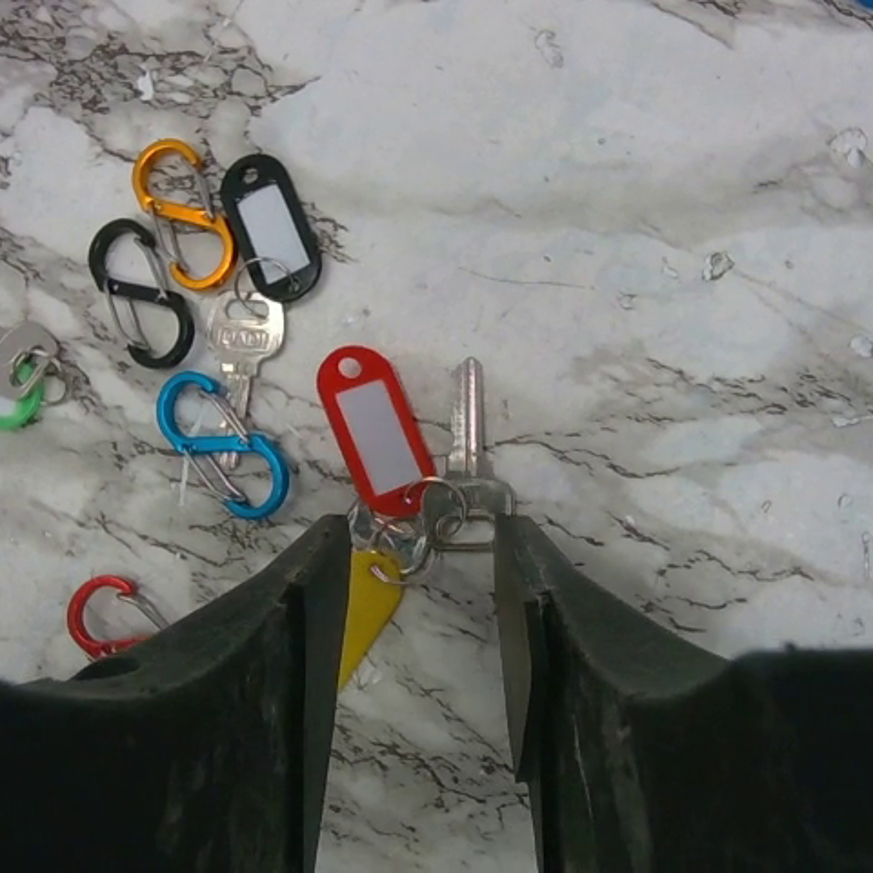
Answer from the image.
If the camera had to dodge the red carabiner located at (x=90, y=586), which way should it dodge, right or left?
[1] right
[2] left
[1]
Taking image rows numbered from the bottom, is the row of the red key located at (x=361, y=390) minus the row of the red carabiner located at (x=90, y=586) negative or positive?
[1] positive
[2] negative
[1]
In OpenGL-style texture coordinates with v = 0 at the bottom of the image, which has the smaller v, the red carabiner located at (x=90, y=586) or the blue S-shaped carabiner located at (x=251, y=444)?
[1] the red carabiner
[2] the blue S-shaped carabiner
[1]
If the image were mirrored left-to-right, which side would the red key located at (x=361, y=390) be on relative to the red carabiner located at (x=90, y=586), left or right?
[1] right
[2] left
[2]
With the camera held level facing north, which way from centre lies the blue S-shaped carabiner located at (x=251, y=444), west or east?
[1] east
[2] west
[2]
